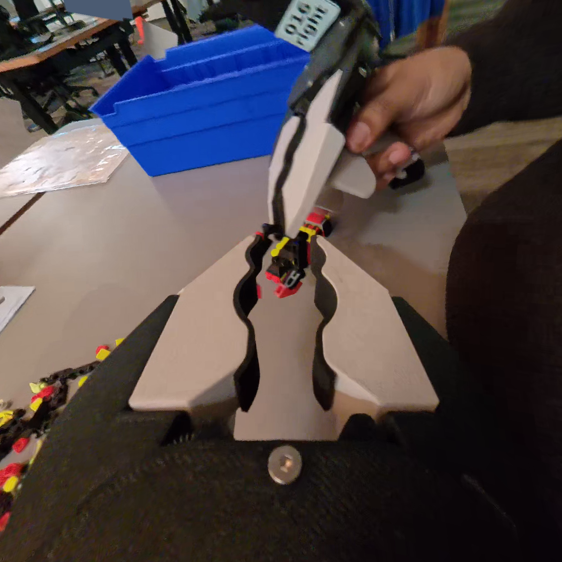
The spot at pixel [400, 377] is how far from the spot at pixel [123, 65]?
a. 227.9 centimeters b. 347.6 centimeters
b
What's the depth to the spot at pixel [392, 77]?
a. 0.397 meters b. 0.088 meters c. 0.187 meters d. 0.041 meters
c
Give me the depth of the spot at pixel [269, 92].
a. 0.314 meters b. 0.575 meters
a
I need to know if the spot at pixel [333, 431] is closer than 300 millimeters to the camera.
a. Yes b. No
a
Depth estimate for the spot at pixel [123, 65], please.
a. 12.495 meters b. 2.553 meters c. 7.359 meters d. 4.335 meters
b
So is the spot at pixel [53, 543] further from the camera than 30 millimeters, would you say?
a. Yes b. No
a
